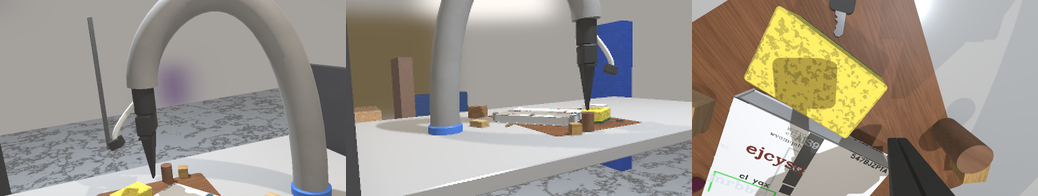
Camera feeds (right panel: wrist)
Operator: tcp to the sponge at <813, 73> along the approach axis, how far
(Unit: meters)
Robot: roughly 0.005 m
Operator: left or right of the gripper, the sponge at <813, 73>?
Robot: left
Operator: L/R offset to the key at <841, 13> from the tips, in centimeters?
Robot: left by 4.4 cm
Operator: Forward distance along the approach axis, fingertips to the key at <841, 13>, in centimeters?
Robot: roughly 3.9 cm
